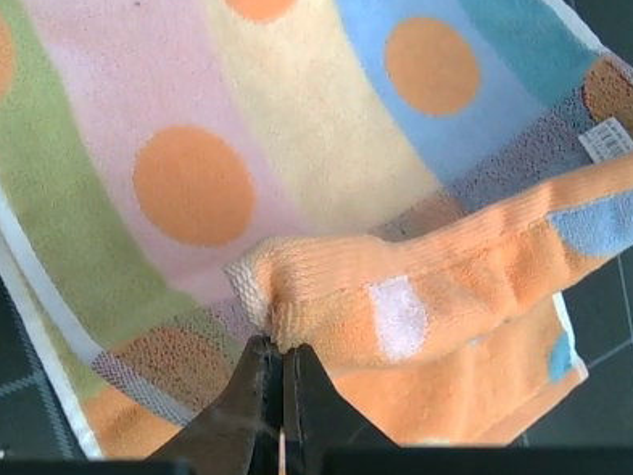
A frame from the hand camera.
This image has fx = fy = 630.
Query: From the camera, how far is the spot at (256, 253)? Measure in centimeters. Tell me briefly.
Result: Approximately 13.7cm.
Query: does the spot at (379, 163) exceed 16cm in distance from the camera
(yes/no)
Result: Yes
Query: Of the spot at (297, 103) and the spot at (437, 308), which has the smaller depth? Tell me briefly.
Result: Looks like the spot at (437, 308).
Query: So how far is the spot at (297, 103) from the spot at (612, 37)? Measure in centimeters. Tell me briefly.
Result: My estimate is 22.6cm.
